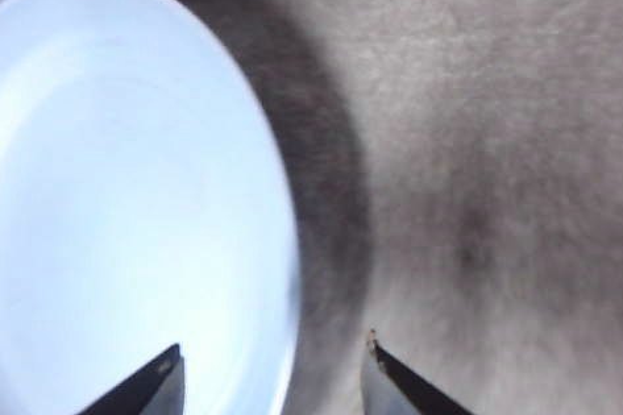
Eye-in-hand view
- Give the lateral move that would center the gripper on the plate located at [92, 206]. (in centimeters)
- 6.8 centimeters to the left.
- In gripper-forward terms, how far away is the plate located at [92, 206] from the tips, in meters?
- 0.108 meters.
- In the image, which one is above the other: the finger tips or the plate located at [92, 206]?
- The plate located at [92, 206].
